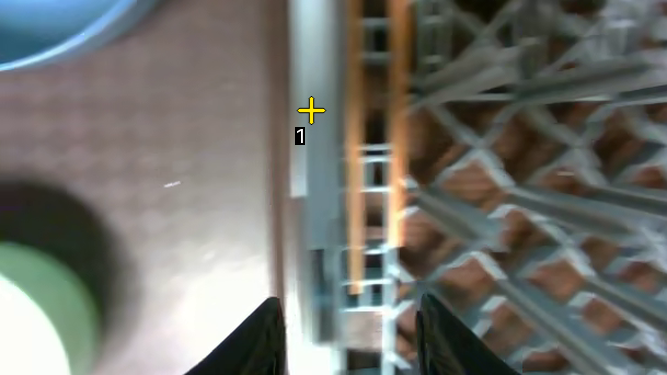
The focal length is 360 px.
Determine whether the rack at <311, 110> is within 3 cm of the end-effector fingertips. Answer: no
